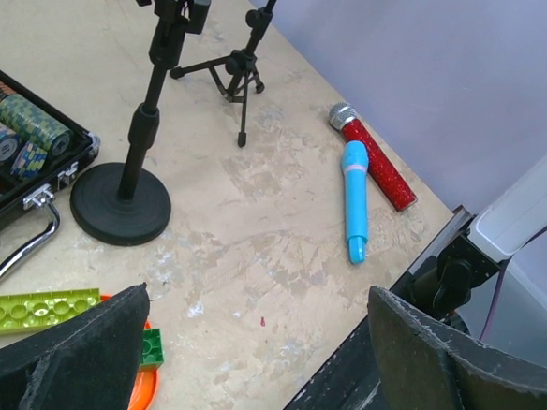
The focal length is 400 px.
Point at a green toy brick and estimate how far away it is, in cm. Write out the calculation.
Pixel: (153, 345)
Opposite edges: (151, 329), (151, 370)
Size in the image = 370 − 329 = 41 px
Actual size ≈ 3.6 cm
Distance = focal length × actual size / size in the image = 400 × 3.6 / 41 = 35.1 cm
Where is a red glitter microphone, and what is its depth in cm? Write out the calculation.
Pixel: (344, 117)
Opposite edges: (334, 105), (407, 206)
Size in the image = √((407 − 334)² + (206 − 105)²) = 125 px
Actual size ≈ 22.9 cm
Distance = focal length × actual size / size in the image = 400 × 22.9 / 125 = 73.3 cm
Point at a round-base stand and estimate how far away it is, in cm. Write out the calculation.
Pixel: (123, 222)
Opposite edges: (70, 204), (170, 204)
Size in the image = 170 − 70 = 100 px
Actual size ≈ 10.7 cm
Distance = focal length × actual size / size in the image = 400 × 10.7 / 100 = 42.8 cm
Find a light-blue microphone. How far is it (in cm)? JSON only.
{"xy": [354, 156], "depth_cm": 67.9}
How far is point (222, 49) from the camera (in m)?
0.739
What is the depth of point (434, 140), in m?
0.791
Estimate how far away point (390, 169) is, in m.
0.709
